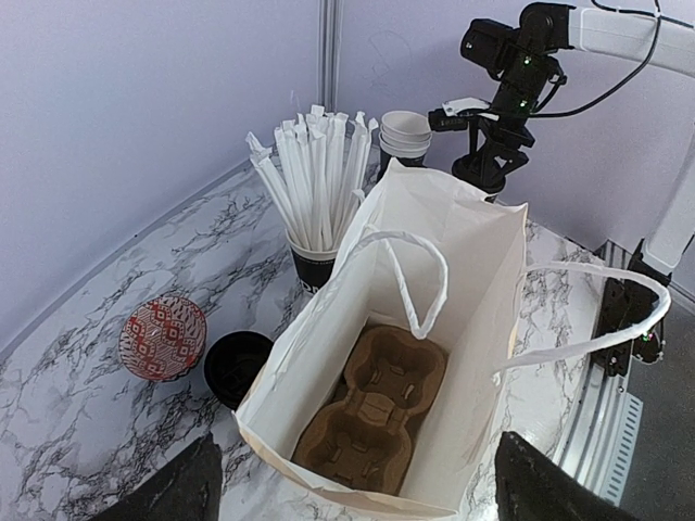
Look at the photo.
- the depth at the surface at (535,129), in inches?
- 24 inches
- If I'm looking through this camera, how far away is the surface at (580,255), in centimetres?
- 60 centimetres
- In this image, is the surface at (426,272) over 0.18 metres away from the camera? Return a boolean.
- true
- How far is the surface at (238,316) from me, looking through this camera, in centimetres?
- 48 centimetres
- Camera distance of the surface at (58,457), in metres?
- 0.32 metres
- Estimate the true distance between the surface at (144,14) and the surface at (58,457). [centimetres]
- 62 centimetres
